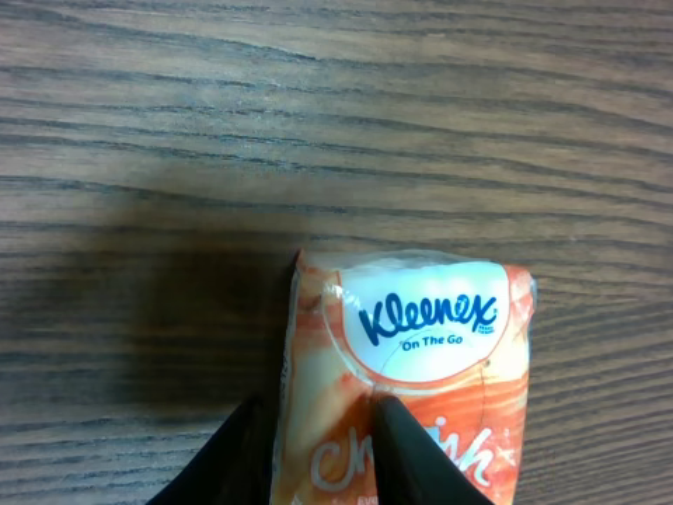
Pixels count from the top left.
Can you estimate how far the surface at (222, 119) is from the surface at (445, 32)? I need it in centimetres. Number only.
6.1
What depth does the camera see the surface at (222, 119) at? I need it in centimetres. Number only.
10.4
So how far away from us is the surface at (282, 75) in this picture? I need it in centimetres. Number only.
10.6
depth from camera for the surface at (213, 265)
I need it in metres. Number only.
0.106
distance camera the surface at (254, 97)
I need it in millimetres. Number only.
105
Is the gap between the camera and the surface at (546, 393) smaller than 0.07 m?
no
